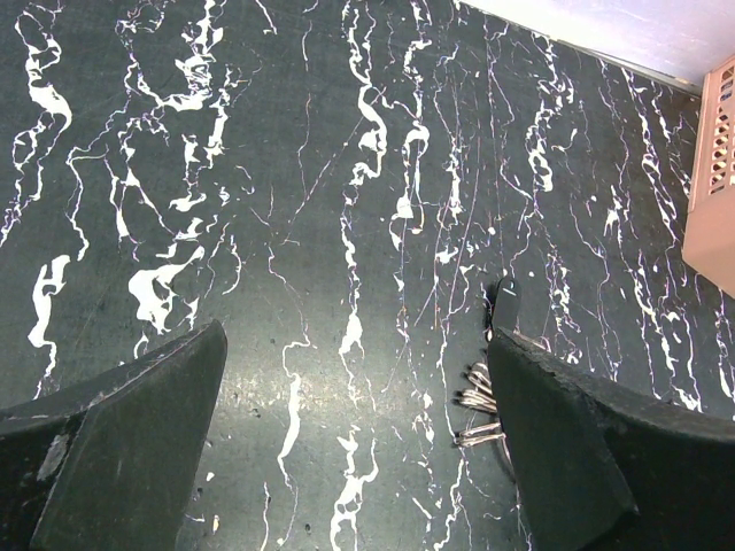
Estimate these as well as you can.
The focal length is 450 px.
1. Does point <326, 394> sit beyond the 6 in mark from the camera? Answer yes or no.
yes
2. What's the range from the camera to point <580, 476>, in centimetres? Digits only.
8.5
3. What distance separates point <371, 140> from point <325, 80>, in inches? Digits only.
2.4
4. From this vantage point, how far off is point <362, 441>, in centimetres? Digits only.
28.0
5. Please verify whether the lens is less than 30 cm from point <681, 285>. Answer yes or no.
no
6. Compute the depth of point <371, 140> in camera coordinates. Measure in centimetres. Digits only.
35.6
